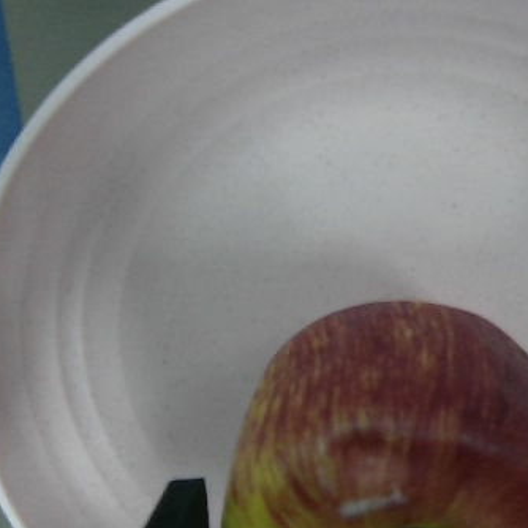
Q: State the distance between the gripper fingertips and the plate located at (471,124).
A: I'd put it at 8.3 centimetres.
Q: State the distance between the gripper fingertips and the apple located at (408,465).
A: I'd put it at 4.8 centimetres.
